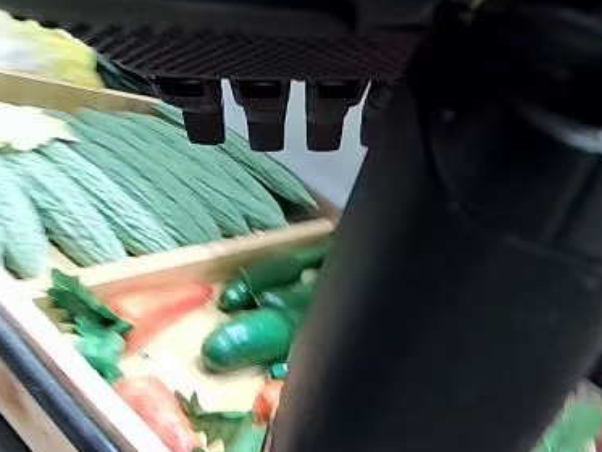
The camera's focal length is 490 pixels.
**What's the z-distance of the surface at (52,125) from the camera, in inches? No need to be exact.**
Its depth is about 21in.

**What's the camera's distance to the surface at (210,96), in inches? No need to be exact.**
That's 5in.

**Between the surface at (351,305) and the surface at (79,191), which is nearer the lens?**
It's the surface at (351,305).

